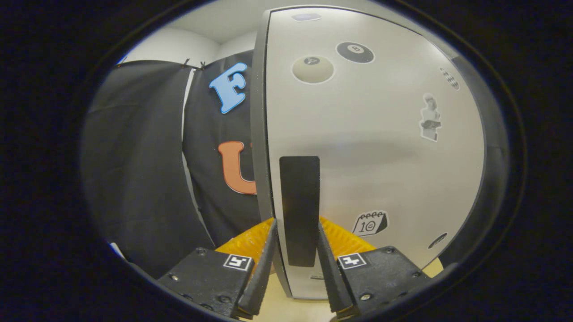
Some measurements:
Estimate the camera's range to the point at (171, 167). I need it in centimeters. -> Approximately 61.0cm.
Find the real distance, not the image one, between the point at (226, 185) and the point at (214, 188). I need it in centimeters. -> Close to 9.9cm.
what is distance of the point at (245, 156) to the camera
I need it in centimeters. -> It's roughly 68.2cm from the lens.
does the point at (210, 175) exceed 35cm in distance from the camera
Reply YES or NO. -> YES
